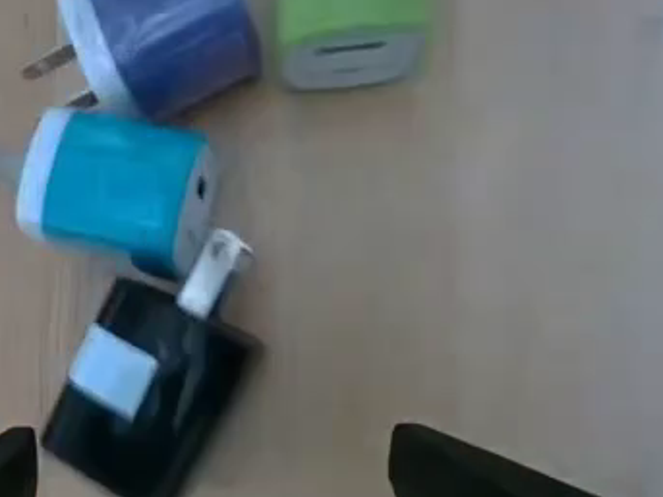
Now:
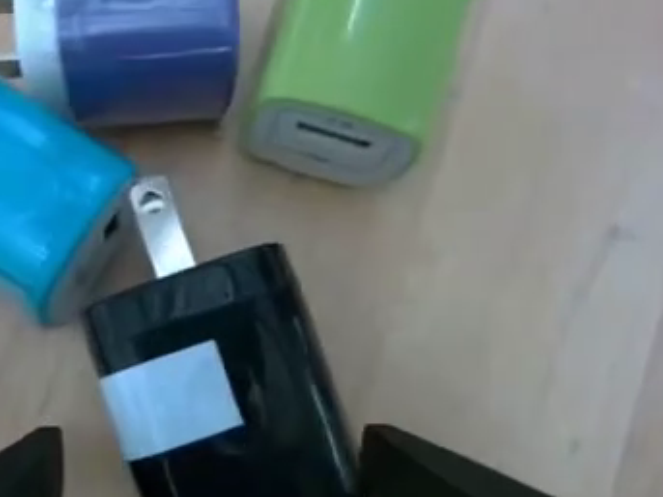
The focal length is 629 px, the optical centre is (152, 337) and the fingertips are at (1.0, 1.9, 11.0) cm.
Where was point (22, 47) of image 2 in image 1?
[91, 80]
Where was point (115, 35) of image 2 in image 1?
[155, 44]
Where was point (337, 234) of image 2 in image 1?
[387, 126]
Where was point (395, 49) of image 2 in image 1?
out of view
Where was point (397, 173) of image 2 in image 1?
[417, 57]
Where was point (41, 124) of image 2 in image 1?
[125, 132]
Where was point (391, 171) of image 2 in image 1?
[412, 57]
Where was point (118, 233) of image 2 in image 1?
[209, 191]
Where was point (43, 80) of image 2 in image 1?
[114, 98]
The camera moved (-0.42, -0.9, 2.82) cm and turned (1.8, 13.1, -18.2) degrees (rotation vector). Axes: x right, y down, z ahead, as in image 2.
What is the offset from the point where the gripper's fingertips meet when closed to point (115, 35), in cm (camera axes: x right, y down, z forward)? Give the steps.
In image 1: (155, 44)
Lens distortion: small
With the camera's turn undone = (155, 44) rotated by (-1.8, -13.1, 18.2) degrees = (101, 58)
Disparity in y = 58 - 35 = 23 px
Pixels from centre = 58 - 337 = -279 px
Depth = (focal length * move down - pixels from centre * move ahead) / disparity = (629 * (-0.9) - (-279) * 2.82) / 23 = (-566.1 - (-786.78)) / 23 = 220.68 / 23 = 9.6 cm
Right of the camera = (x - centre x) * depth / focal length = (115 - 152) * 9.6 / 629 = -0.6 cm
Down from the camera = (y - centre y) * depth / focal length = (35 - 337) * 9.6 / 629 = -4.6 cm
Offset = (right, down, depth) - fingertips = (-0.6, -4.6, 9.6) - (1.0, 1.9, 11.0) = (-1.6, -6.5, -1.4) cm
Between the fingers? no
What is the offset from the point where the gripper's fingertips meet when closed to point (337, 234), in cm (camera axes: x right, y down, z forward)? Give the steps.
In image 1: (387, 126)
Lens distortion: small
With the camera's turn undone = (387, 126) rotated by (-1.8, -13.1, 18.2) degrees = (281, 216)
Disparity in x = 281 - 337 = -56 px
Pixels from centre = 281 - 152 = 129 px
Depth = (focal length * move right - pixels from centre * move ahead) / disparity = (629 * (-0.42) - 129 * 2.82) / (-56) = (-264.18 - 363.78) / (-56) = -627.96 / (-56) = 11.2 cm
Right of the camera = (x - centre x) * depth / focal length = (337 - 152) * 11.2 / 629 = 3.3 cm
Down from the camera = (y - centre y) * depth / focal length = (234 - 337) * 11.2 / 629 = -1.8 cm
Offset = (right, down, depth) - fingertips = (3.3, -1.8, 11.2) - (1.0, 1.9, 11.0) = (2.3, -3.7, 0.2) cm
Between the fingers? no
